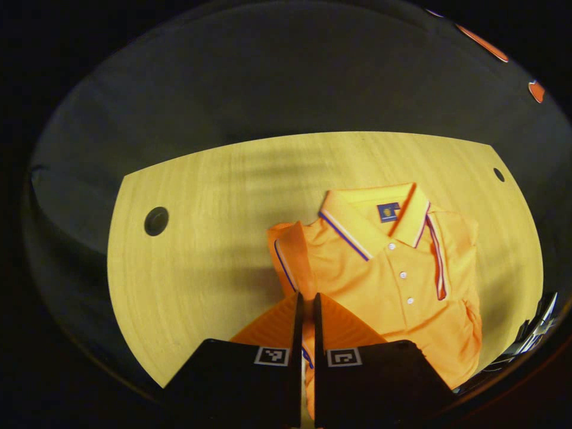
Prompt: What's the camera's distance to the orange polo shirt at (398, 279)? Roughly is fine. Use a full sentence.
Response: The z-distance from the camera to the orange polo shirt at (398, 279) is 213mm.

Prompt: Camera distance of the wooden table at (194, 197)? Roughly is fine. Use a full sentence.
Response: The depth at the wooden table at (194, 197) is 301mm.

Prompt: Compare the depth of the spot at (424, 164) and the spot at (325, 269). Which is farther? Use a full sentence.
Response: Of the spot at (424, 164) and the spot at (325, 269), the one with the larger depth is the spot at (424, 164).

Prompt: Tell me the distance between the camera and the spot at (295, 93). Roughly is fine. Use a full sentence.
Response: Measured from the camera, the spot at (295, 93) is 247mm away.

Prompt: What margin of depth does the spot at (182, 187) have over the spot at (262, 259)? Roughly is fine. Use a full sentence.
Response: How much farther the spot at (182, 187) is than the spot at (262, 259) from the camera: 65mm.

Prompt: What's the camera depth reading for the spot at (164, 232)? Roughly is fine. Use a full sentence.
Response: The camera is separated from the spot at (164, 232) by 275mm.

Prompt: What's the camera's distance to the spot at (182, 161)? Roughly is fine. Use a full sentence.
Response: From the look of it, the spot at (182, 161) is 345mm from the camera.

